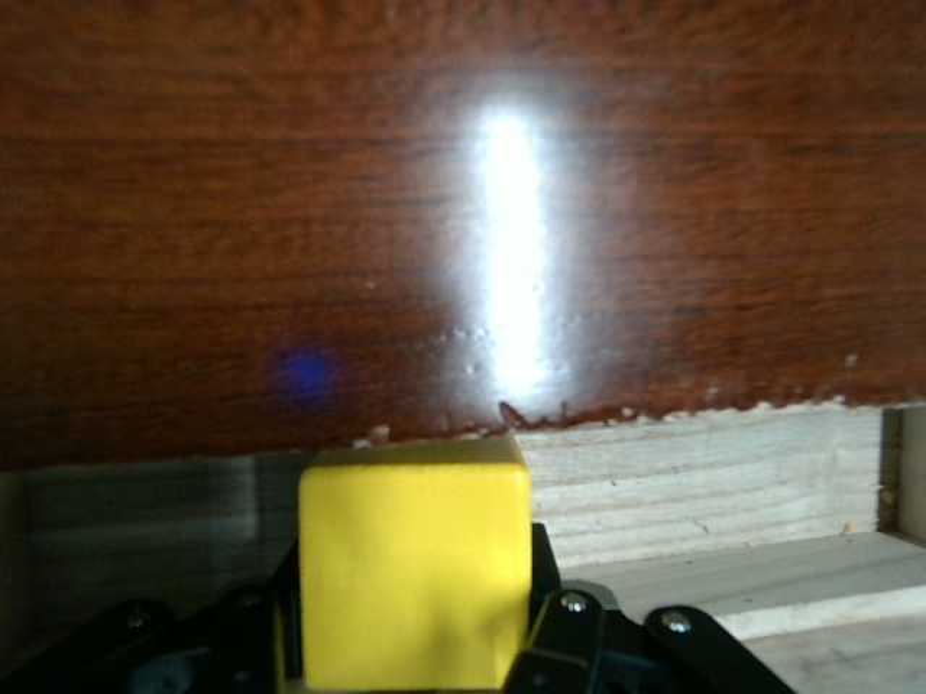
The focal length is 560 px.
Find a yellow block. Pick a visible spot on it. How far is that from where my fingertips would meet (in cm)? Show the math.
Where the fingertips would meet: at (429, 553), depth ≈ 16.4 cm
Yellow block: at (415, 531), depth ≈ 12.0 cm
Forward = object depth − fingertip depth = 12.0 − 16.4 = -4.4 cm
Right of the fingertips ≈ 0.0 cm
Down from the fingertips ≈ -2.1 cm
Total distance = √(forward² + right² + down²) = √((-4.4)² + 0.0² + (-2.1)²) = 4.9 cm
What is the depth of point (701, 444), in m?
0.201
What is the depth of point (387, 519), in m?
0.120
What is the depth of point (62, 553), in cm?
15.9
